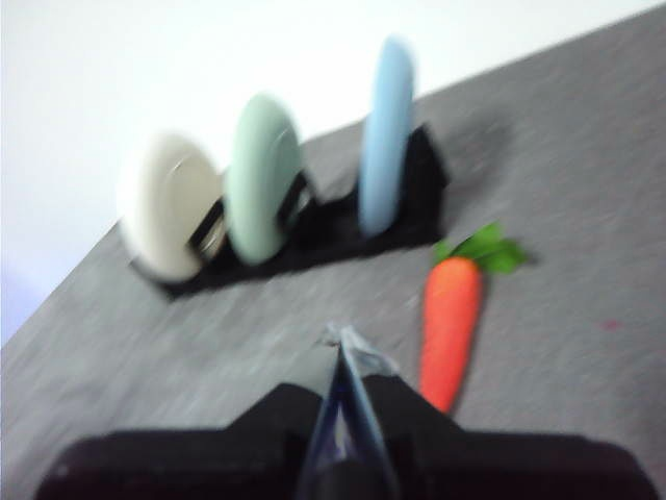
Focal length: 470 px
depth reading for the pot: not in frame
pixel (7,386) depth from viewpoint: 0.681 metres
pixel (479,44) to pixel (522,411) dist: 0.573 metres
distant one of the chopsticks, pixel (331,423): not in view
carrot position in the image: (450,328)
